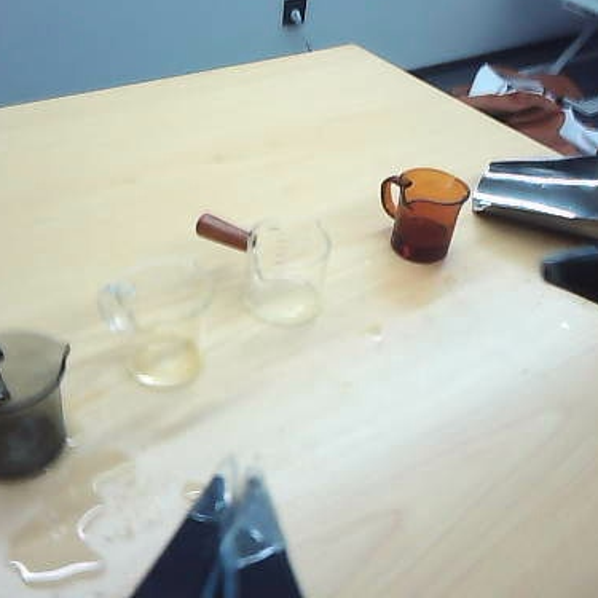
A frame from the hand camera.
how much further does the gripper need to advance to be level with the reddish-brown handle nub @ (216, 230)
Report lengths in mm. 401 millimeters
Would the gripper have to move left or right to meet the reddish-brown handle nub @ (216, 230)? left
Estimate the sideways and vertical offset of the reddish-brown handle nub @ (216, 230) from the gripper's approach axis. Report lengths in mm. 59 millimeters left, 190 millimeters down
